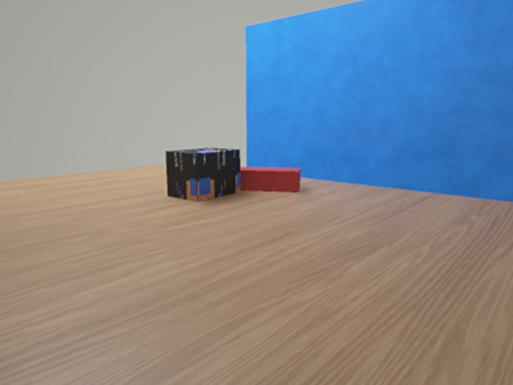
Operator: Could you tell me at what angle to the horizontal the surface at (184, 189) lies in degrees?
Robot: 90 degrees.
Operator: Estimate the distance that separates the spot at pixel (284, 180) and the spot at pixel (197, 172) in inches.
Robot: 7 inches.
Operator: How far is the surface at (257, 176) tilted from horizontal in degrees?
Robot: 90 degrees.
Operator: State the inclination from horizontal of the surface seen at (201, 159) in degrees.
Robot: 90 degrees.
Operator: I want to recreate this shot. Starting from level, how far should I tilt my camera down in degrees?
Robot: 11 degrees.
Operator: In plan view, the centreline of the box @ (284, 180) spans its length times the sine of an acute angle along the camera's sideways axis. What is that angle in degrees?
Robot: 78 degrees.
